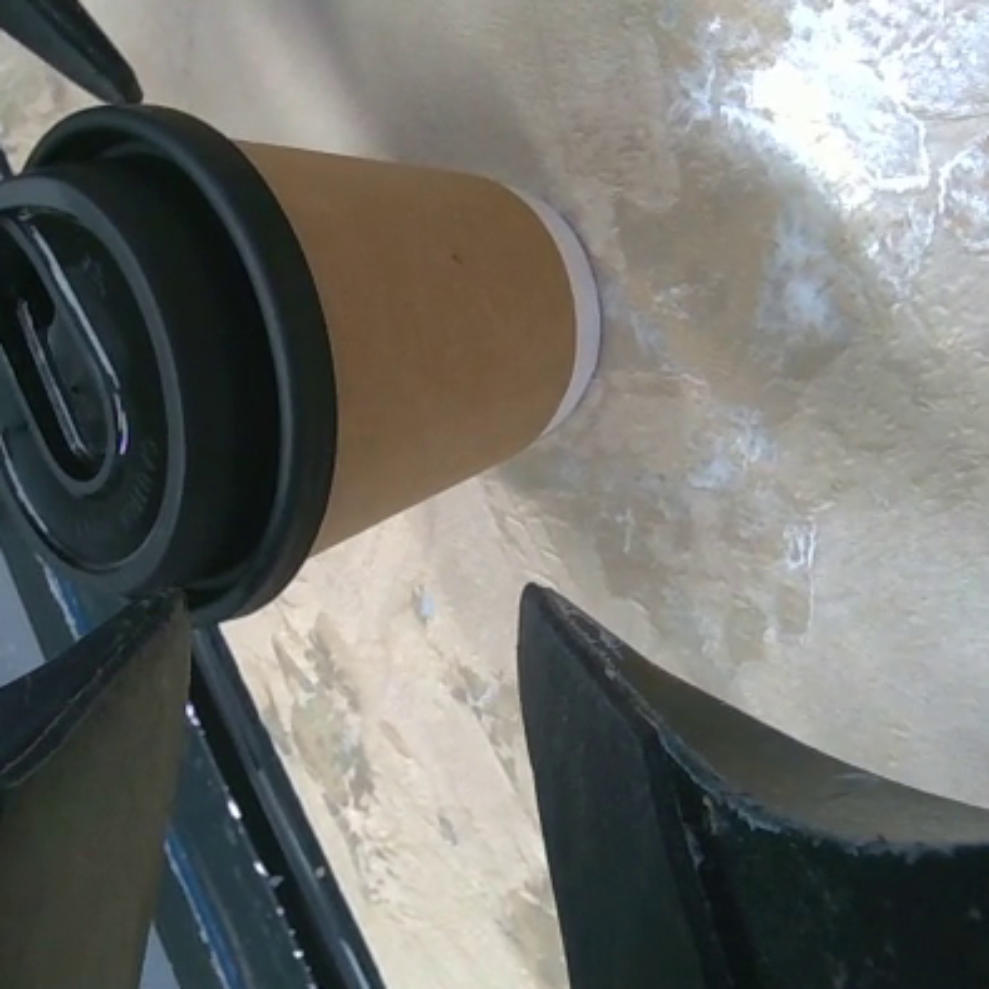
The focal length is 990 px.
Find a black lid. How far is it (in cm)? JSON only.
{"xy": [129, 279], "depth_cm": 14.2}
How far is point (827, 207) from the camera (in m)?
0.172
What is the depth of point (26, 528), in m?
0.183
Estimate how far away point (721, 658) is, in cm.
20.8
